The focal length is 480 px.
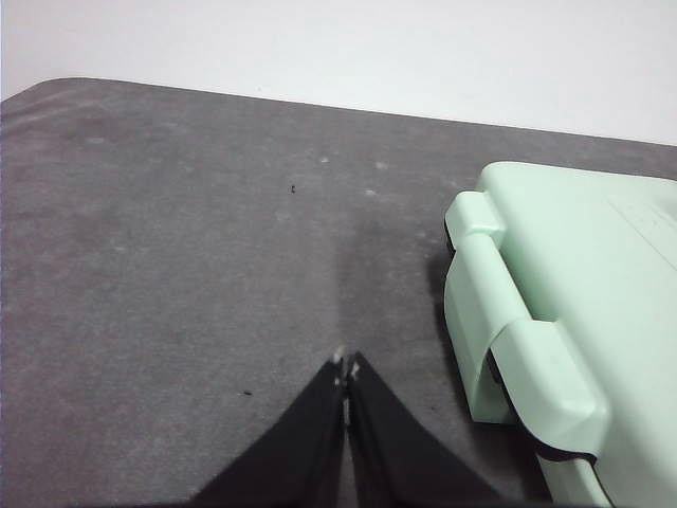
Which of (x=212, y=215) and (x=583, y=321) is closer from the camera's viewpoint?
(x=583, y=321)

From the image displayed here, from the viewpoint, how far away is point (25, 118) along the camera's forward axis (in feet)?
1.676

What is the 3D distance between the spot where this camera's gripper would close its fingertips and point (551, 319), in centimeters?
13.0

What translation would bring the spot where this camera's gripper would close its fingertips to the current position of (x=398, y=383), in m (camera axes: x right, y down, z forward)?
(0.028, 0.042, 0.144)

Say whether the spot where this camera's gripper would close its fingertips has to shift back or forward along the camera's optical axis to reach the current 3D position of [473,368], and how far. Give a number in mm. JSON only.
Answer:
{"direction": "forward", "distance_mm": 120}

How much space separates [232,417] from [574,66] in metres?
0.646

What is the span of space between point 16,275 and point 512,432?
308 mm

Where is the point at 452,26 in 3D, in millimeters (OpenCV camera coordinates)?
(137, -295, 625)

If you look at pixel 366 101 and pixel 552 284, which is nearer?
pixel 552 284

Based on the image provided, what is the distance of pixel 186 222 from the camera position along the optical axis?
0.378 meters

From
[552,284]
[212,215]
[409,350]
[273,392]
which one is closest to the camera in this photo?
[552,284]

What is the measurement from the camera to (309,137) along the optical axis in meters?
0.573

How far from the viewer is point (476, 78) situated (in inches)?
26.03

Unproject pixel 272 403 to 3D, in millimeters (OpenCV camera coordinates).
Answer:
(-38, 76, 246)

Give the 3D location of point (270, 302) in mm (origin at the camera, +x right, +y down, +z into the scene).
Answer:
(-50, 31, 312)

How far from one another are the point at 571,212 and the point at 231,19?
1.696 feet

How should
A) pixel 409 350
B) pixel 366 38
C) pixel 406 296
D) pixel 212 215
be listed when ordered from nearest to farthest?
pixel 409 350, pixel 406 296, pixel 212 215, pixel 366 38

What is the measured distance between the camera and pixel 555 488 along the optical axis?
0.659ft

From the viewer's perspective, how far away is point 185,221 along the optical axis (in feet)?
1.245

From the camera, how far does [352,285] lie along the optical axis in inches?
13.30

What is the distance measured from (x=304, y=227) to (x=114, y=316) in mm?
163

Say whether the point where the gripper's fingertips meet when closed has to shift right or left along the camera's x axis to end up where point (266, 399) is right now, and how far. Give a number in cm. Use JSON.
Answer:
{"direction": "left", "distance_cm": 4.2}

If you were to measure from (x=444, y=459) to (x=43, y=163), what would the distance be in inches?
18.48

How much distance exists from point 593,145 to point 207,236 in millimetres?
566

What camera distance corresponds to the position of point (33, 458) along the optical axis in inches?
8.12

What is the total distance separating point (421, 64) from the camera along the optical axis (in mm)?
650

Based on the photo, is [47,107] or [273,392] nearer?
[273,392]
